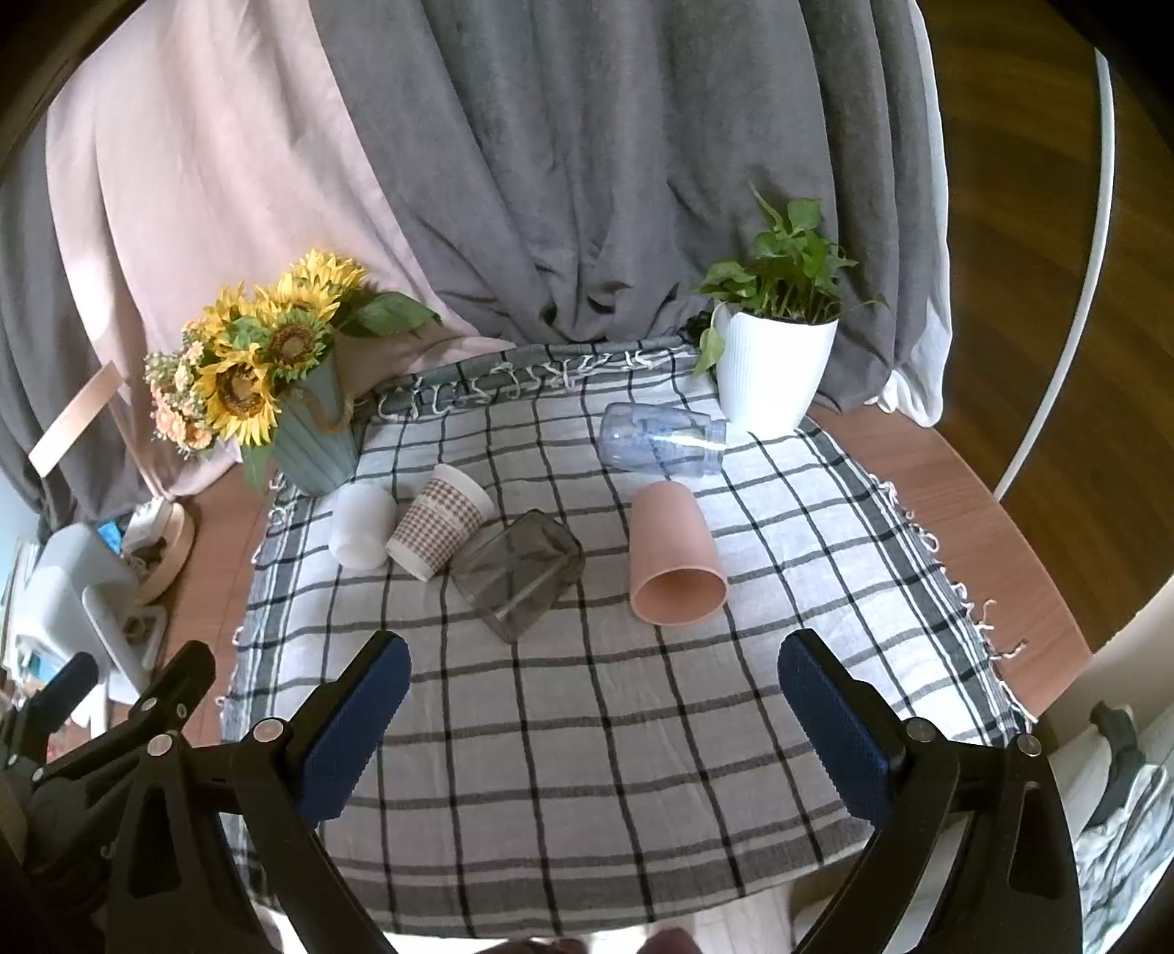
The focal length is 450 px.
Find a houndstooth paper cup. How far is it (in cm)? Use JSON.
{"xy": [450, 508], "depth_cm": 38.8}
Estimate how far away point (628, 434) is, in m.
0.439
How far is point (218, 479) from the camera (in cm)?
56.0
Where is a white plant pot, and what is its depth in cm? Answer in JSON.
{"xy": [772, 365], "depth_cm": 43.1}
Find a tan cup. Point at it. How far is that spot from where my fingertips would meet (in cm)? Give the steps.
Where the fingertips would meet: at (597, 628), depth ~ 12.9 cm
Tan cup: at (679, 531), depth ~ 33.8 cm
Forward = object depth - fingertip depth = 33.8 - 12.9 = 20.9 cm
Right of the fingertips ~ 6.3 cm
Down from the fingertips ~ -1.6 cm
Straight-line distance = sqrt(forward**2 + right**2 + down**2) = sqrt(20.9**2 + 6.3**2 + (-1.6)**2) = 21.9 cm
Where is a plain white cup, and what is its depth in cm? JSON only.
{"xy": [365, 508], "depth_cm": 39.2}
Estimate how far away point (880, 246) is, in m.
0.374
